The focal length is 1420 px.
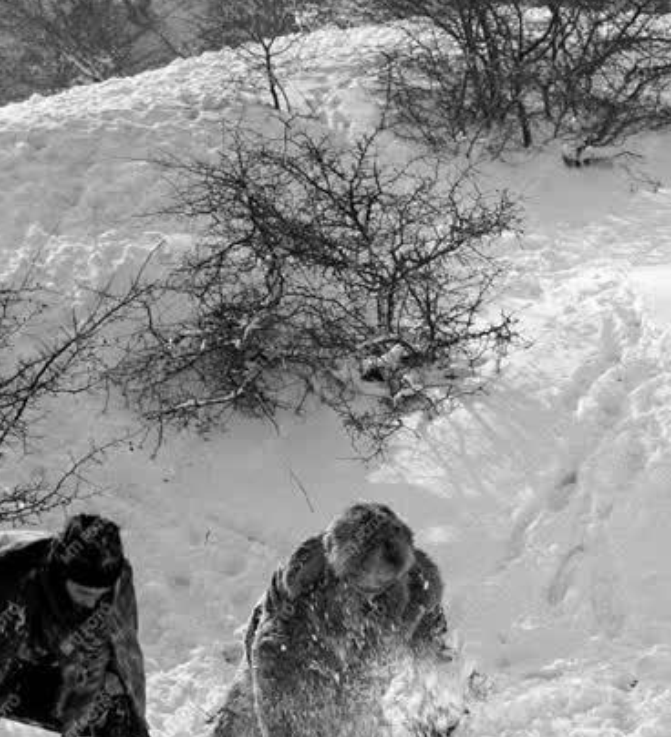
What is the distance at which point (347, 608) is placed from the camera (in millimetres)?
6086

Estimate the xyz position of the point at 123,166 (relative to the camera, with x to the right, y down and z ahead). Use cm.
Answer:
(-214, -202, 1451)

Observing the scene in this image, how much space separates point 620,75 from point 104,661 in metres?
11.2

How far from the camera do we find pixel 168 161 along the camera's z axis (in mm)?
14527

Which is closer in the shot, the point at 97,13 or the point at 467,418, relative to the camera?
the point at 467,418

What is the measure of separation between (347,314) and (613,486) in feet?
10.2

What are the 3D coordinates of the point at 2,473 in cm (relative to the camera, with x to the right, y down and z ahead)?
(-255, 81, 1090)

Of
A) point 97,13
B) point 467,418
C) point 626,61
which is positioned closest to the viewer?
point 467,418

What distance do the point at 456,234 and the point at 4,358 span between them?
404 cm

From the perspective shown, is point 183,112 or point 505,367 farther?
point 183,112

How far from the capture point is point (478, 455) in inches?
424

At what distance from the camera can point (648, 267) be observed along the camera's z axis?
1240 centimetres

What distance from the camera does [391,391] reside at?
1173 cm

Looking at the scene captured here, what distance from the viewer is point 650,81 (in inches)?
595

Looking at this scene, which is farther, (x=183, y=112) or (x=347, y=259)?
(x=183, y=112)

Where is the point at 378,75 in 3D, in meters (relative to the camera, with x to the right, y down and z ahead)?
(0.49, -3.32, 16.43)

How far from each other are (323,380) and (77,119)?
16.9ft

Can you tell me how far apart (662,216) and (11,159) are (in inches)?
255

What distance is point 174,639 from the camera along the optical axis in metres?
9.34

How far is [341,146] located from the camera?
15062 millimetres

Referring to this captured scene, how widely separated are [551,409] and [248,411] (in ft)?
8.25

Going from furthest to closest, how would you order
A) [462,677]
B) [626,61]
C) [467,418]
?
[626,61] > [467,418] > [462,677]

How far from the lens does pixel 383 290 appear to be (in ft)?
39.0
